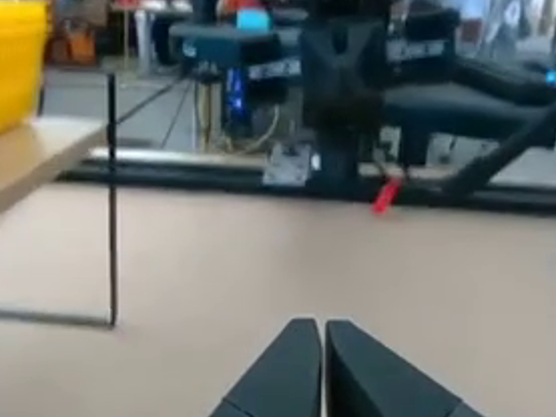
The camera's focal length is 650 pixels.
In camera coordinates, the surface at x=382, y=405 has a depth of 7.3 centimetres.
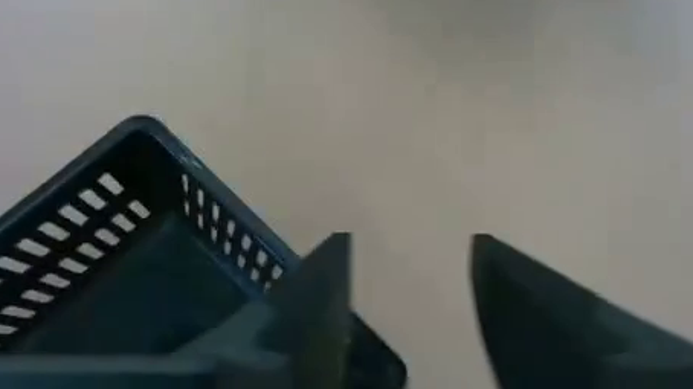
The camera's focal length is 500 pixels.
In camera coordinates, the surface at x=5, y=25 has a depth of 21.2 centimetres.
